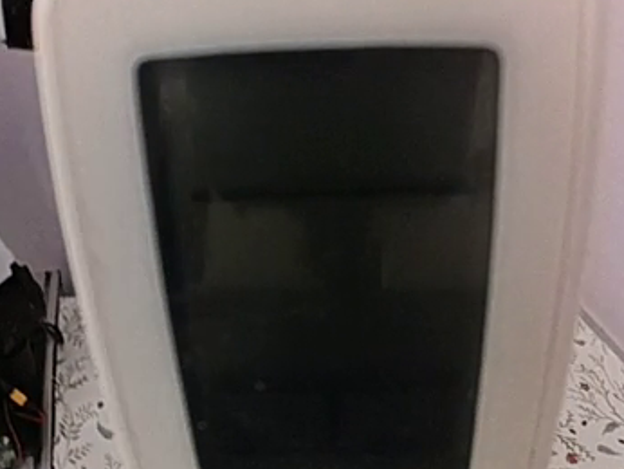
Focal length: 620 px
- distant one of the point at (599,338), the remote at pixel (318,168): point at (599,338)
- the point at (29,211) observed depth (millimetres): 752
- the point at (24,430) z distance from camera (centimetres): 55.9
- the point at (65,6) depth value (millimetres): 39
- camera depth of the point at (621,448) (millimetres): 615
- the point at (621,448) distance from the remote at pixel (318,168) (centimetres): 71.7
